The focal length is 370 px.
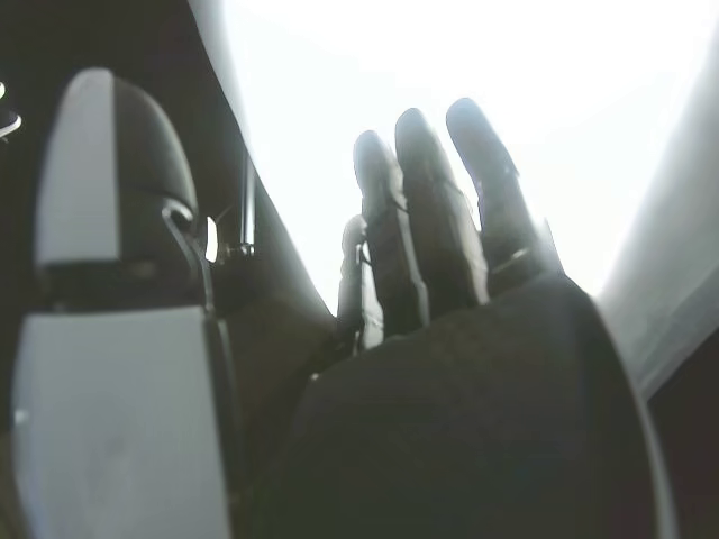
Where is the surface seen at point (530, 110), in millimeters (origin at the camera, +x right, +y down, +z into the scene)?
(153, -185, 387)

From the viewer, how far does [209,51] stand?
1.942 feet

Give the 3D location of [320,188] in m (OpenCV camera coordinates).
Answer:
(-0.109, -0.169, 0.632)

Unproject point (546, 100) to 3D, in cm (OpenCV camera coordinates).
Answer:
(16.4, -18.9, 37.4)

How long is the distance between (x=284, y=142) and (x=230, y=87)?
0.125m

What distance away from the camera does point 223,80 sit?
1.999 feet

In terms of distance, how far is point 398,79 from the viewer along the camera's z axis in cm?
44.5

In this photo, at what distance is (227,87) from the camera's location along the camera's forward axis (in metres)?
0.613

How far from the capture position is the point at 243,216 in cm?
70.2

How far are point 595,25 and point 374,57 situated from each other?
9.42 inches

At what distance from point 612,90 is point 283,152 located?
19.15 inches

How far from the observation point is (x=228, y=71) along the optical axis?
594 mm

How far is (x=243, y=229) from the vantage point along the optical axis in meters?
0.694

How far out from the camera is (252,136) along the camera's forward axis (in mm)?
656

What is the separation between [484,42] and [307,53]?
0.245 metres

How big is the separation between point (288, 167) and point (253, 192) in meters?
0.120

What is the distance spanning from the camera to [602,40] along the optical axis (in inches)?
12.72
